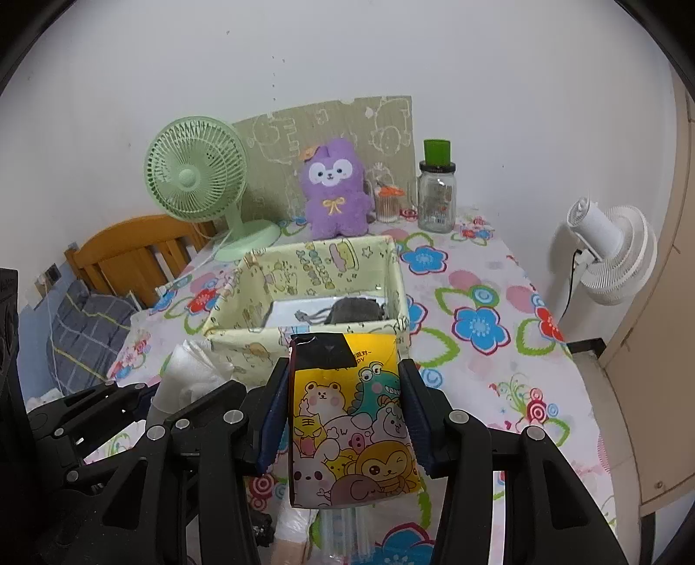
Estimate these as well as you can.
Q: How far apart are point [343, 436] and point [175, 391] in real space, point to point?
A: About 9.2 cm
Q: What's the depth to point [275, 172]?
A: About 59.1 cm
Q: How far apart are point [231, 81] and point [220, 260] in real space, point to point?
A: About 44.3 cm
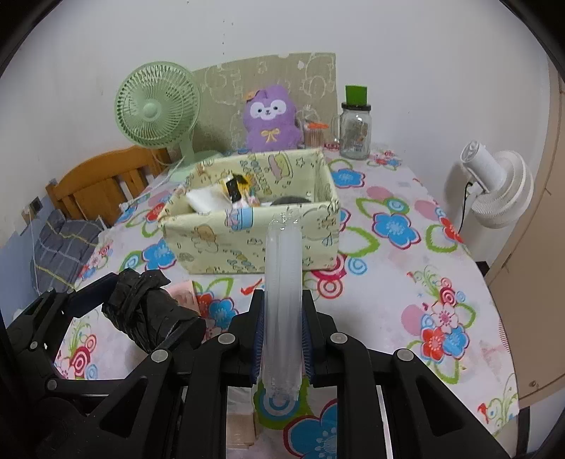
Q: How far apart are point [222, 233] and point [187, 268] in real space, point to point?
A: About 9.6 cm
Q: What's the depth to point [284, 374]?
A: About 9.7 cm
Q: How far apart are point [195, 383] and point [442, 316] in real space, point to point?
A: About 25.5 cm
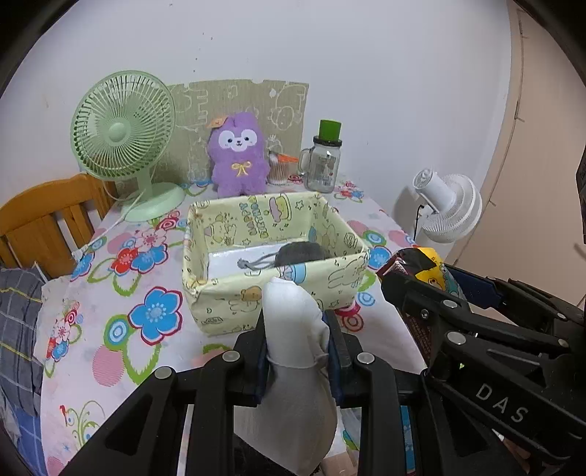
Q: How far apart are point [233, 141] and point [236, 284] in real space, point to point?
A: About 40.1 cm
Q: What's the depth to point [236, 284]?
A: About 18.9 cm
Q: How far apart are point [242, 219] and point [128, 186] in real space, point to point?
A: About 46.7 cm
